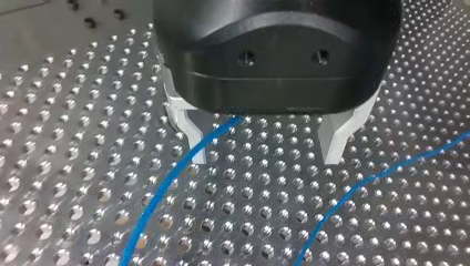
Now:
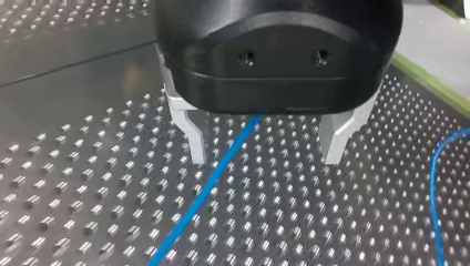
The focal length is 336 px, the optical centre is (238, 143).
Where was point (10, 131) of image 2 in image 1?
[143, 15]
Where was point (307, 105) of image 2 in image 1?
on the gripper
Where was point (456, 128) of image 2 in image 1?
out of view
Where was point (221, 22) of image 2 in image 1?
moved
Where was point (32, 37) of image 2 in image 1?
out of view
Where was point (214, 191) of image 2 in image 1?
hidden
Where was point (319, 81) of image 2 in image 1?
on the gripper
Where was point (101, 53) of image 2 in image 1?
out of view
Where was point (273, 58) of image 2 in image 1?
on the gripper
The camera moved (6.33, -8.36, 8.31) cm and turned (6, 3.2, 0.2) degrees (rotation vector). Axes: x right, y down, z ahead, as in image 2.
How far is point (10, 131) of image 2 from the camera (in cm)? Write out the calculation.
Match in image 1: (143, 15)
Lens distortion: small
With the camera's turn undone = (143, 15) rotated by (-6, -3.2, -0.2) degrees = (126, 52)
Disparity in x = 126 - 10 = 116 px
Pixels from centre = 126 - 238 = -112 px
Depth = (focal length * move right - pixels from centre * move ahead) / disparity = (336 * 6.33 - (-112) * 8.31) / 116 = (2126.88 - (-930.72)) / 116 = 3057.6 / 116 = 26.4 cm
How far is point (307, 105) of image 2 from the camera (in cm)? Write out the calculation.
Match in image 1: it moves with the camera, so can't triangulate
Depth by eye ≈ 9.2 cm
